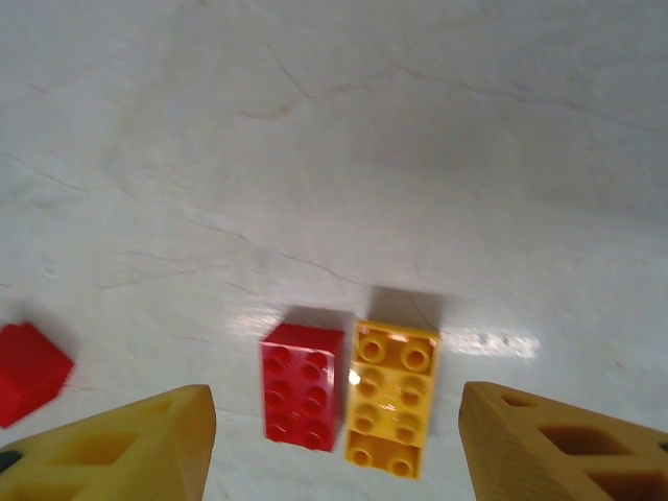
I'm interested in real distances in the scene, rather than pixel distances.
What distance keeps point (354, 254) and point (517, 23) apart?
97mm

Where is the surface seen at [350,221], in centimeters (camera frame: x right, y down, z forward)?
(0.8, -1.2, 16.5)

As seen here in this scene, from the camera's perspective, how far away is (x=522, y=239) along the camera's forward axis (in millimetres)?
147

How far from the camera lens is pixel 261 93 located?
0.162 metres

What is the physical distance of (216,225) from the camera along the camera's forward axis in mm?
183

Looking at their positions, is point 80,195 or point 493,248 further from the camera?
point 80,195

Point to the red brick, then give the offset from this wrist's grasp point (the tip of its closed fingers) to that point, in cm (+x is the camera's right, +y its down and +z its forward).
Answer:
(303,384), offset (-1.2, 1.9, 7.4)

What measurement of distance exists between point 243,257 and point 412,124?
9.1 cm

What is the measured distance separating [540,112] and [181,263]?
0.161 meters

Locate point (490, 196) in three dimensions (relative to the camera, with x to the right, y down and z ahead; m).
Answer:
(0.058, -0.020, 0.147)

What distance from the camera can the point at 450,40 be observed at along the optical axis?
139 mm

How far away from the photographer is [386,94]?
0.149 m

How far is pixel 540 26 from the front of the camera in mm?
130

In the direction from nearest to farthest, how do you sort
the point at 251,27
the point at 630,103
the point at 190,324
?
the point at 630,103, the point at 251,27, the point at 190,324

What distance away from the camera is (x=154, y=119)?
7.05 inches

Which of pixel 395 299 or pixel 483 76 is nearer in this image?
pixel 483 76

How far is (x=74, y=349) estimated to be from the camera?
230 millimetres

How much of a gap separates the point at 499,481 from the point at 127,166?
18.8 centimetres
